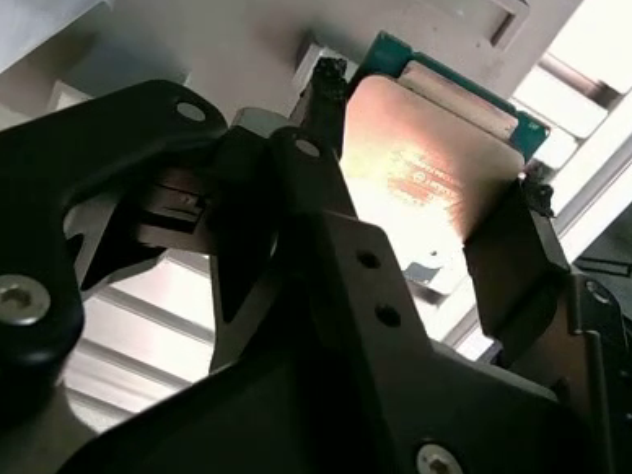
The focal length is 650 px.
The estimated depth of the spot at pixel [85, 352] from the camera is thirty-five centimetres.
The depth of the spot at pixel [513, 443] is eight centimetres.
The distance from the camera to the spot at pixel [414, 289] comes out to thirty-one centimetres.
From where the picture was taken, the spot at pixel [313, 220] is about nine centimetres away.
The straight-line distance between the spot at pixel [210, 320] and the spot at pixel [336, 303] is twenty-six centimetres.
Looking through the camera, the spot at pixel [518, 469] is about seven centimetres away.
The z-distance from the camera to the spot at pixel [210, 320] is thirty-three centimetres.
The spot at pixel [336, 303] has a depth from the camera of eight centimetres.
